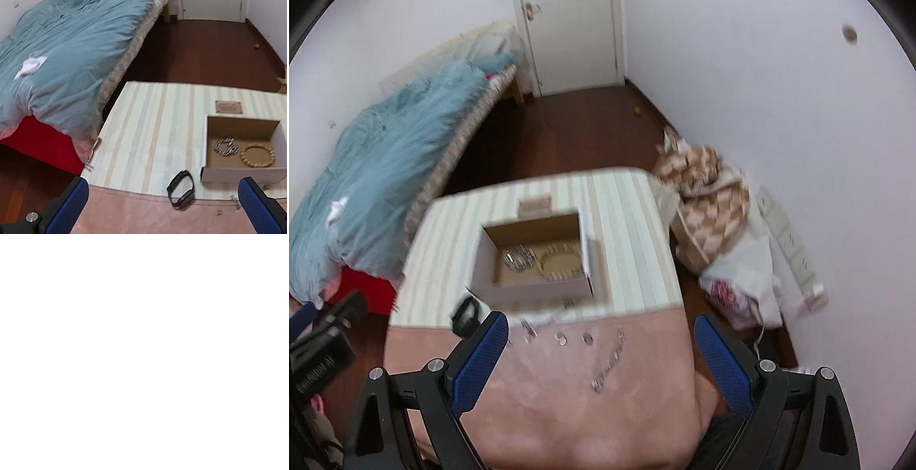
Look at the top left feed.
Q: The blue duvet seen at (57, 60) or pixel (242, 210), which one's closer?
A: Pixel (242, 210) is the nearer one.
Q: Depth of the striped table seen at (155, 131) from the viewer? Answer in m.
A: Its depth is about 0.450 metres.
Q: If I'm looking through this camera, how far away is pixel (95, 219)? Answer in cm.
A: Roughly 32.3 centimetres.
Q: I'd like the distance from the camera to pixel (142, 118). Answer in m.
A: Roughly 0.488 metres from the viewpoint.
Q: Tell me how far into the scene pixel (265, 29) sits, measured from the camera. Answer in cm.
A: Close to 145.2 centimetres.
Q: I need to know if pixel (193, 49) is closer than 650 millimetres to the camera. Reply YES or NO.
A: NO
